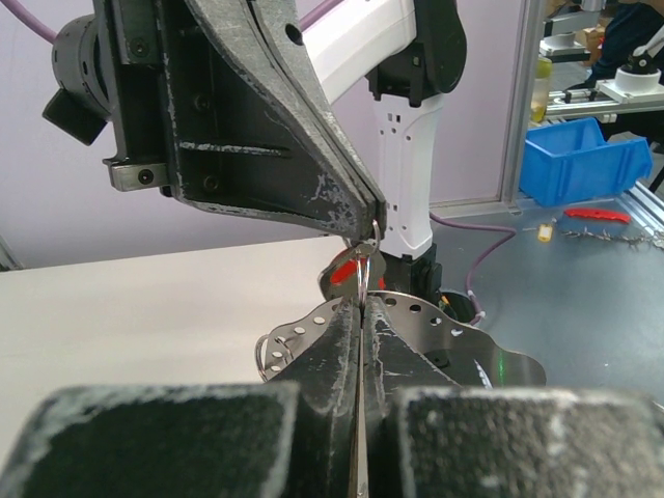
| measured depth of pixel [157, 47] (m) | 0.158 |
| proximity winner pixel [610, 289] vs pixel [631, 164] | pixel [610, 289] |
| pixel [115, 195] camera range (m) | 0.878 |
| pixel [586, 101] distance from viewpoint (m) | 1.243 |
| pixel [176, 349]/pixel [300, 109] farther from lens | pixel [176, 349] |
